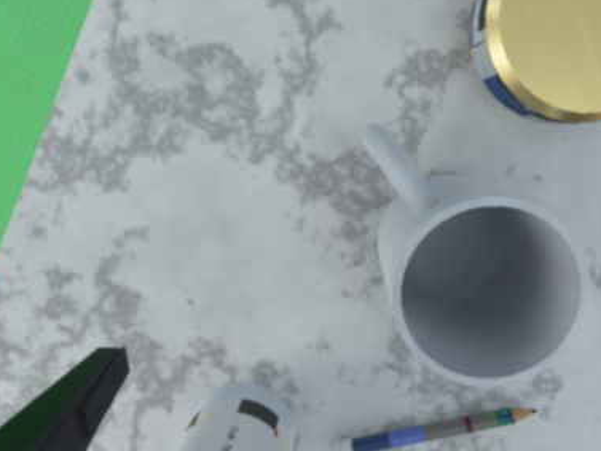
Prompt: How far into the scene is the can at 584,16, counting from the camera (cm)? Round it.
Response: Close to 19 cm.

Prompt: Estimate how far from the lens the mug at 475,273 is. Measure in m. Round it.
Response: It's about 0.24 m away.

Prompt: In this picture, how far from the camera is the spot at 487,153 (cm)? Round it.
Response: About 24 cm from the camera.

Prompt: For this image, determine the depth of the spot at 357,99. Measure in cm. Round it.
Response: The spot at 357,99 sits about 24 cm away.

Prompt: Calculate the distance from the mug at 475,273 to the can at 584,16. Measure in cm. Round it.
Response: Roughly 12 cm.

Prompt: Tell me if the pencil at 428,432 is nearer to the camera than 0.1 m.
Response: no

